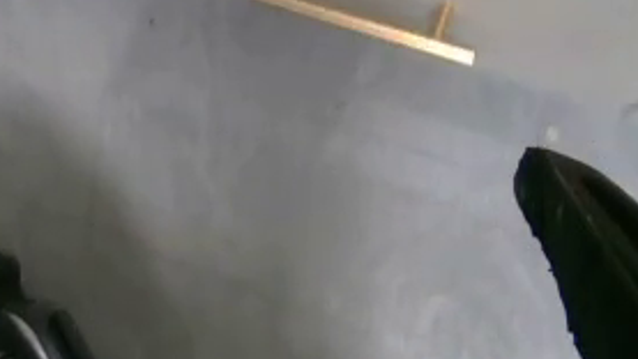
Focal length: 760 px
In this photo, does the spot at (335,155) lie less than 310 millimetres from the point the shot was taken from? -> No.
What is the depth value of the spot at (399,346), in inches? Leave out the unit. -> 27.0
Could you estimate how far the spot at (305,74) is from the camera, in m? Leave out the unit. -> 0.701
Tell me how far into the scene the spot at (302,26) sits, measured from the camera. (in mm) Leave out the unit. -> 707
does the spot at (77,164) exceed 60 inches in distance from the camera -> No.
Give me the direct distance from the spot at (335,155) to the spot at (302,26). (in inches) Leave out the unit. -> 4.9
